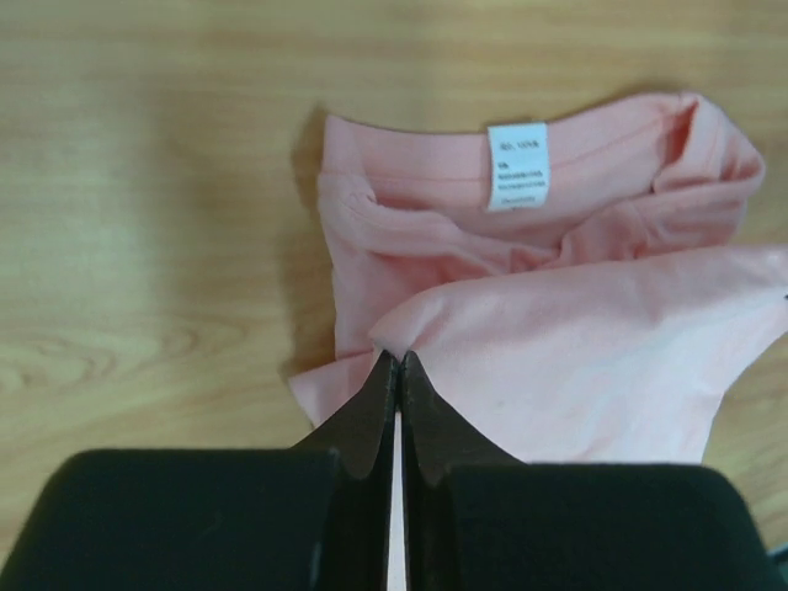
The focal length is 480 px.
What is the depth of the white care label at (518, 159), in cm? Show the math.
Physical size ≈ 3.3 cm
Opposite edges: (518, 124), (518, 207)
Size in the image = 207 - 124 = 83 px
Depth = focal length * physical size / size in the image = 480 * 3.3 / 83 = 19.1 cm
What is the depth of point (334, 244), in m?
0.181
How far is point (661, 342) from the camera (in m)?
0.216
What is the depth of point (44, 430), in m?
0.176
